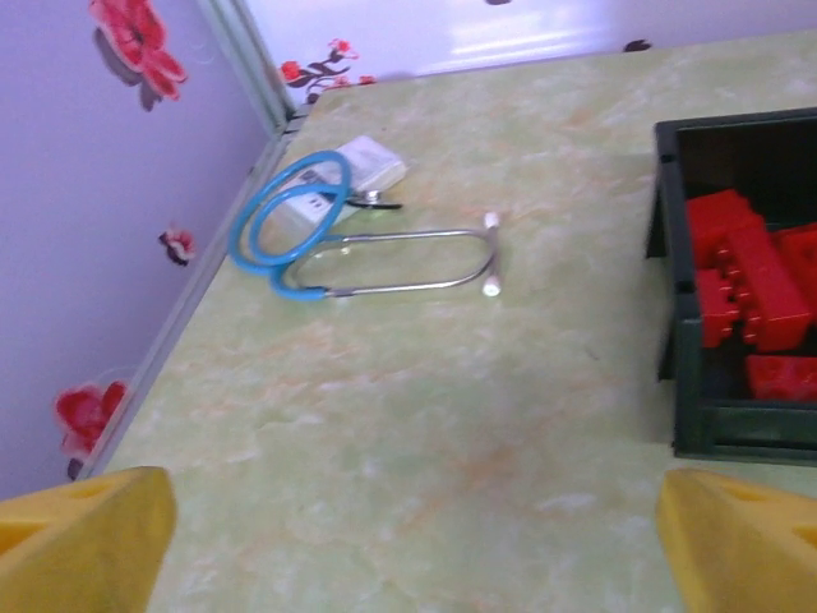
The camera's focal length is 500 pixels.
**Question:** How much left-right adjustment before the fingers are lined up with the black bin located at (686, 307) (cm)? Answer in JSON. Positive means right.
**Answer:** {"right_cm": 11.6}

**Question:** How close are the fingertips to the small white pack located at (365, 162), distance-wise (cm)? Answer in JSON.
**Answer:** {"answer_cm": 38.1}

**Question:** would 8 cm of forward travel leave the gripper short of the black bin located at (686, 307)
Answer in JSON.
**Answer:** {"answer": true}

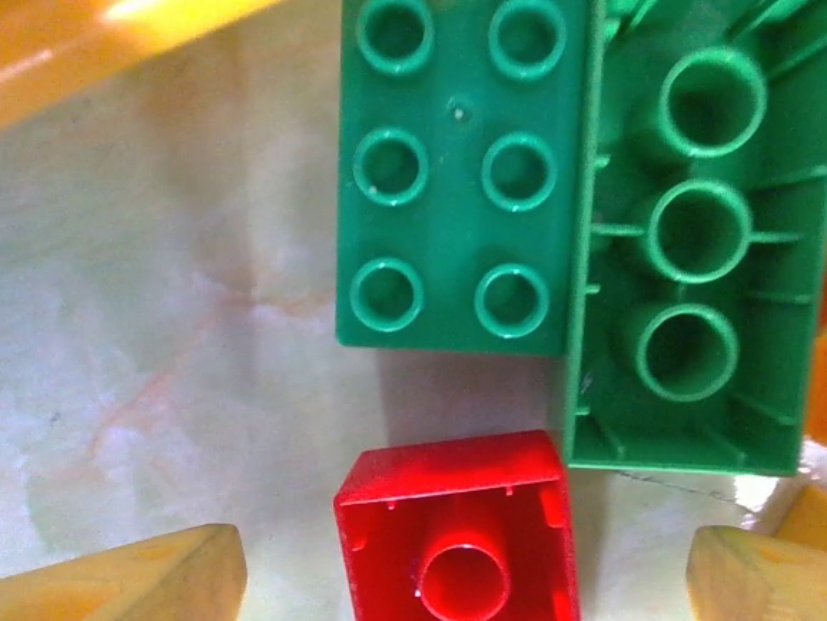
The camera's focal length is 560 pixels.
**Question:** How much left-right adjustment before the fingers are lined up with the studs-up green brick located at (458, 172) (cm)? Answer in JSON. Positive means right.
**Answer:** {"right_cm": -0.1}

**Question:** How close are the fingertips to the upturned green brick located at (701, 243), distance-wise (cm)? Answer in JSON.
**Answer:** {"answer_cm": 5.7}

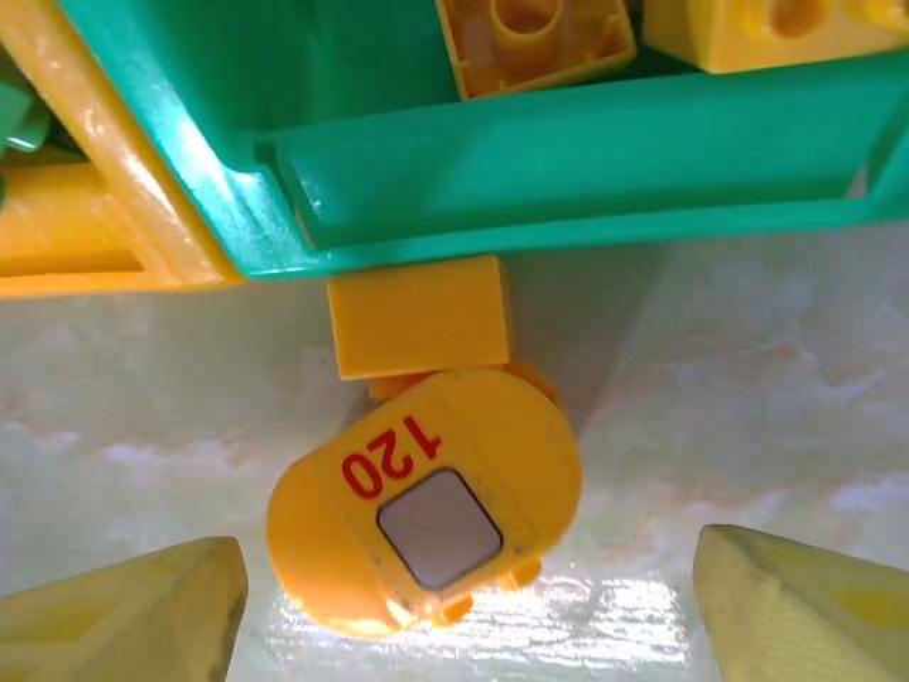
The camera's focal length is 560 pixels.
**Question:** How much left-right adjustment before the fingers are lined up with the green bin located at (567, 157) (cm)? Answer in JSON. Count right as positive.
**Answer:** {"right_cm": 1.5}

